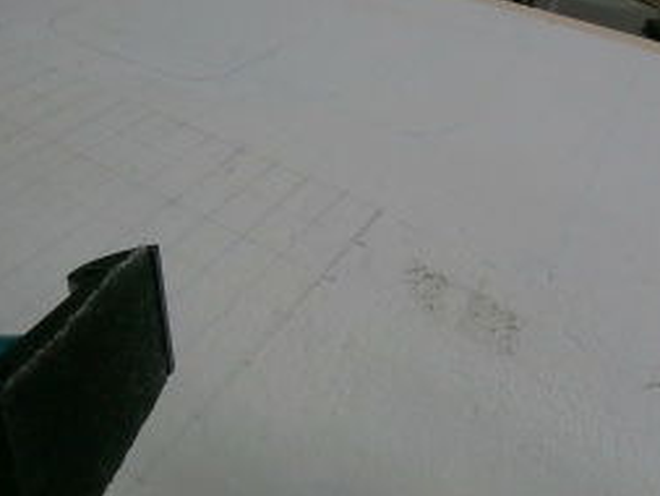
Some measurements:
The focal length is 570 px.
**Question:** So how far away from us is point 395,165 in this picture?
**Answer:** Maybe 0.274 meters.

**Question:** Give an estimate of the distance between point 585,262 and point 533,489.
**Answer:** I'd say 0.105 meters.

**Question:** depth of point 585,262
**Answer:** Close to 0.231 meters.

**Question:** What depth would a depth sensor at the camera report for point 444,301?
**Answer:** Depth: 0.213 meters.

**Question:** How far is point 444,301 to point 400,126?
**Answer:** About 0.121 meters apart.

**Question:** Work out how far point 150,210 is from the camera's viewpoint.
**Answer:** It's 0.245 meters away.

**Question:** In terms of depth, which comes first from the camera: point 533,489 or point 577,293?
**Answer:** That's point 533,489.

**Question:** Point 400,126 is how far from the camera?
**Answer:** It's 0.299 meters away.

